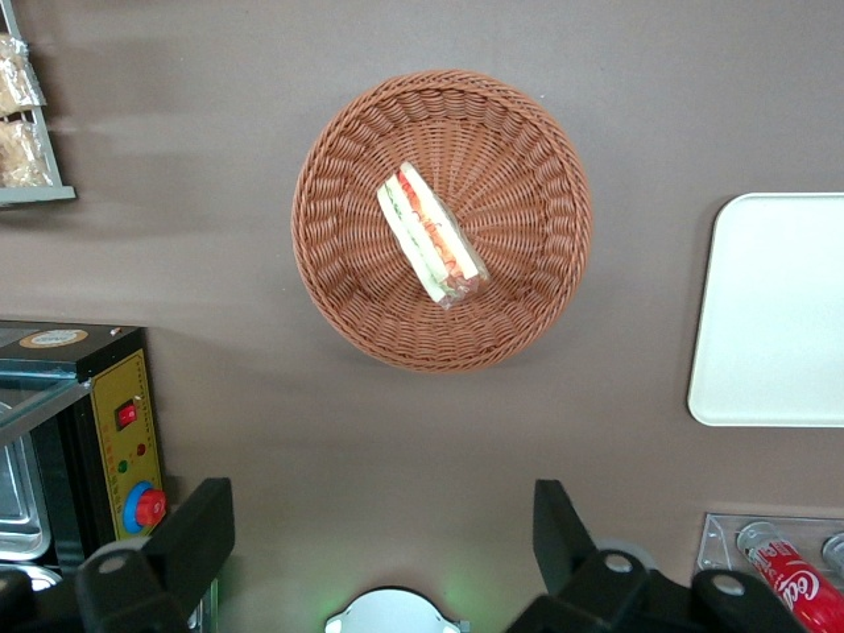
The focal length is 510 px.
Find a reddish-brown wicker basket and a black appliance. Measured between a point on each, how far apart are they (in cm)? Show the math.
Reddish-brown wicker basket: pixel (528, 173), depth ~ 51.9 cm
Black appliance: pixel (79, 435), depth ~ 49.2 cm
Offset in the image plane ~ 51.1 cm
Depth offset = 51.9 - 49.2 = 2.7 cm
Distance = sqrt(offset in the image plane**2 + depth offset**2) = sqrt(51.1**2 + 2.7**2) = 51.2 cm
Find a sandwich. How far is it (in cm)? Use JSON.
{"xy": [429, 238], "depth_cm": 45.9}
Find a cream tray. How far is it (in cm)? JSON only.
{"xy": [777, 311], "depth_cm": 56.3}
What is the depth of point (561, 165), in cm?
47.9
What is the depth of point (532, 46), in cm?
50.0
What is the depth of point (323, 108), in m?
0.524
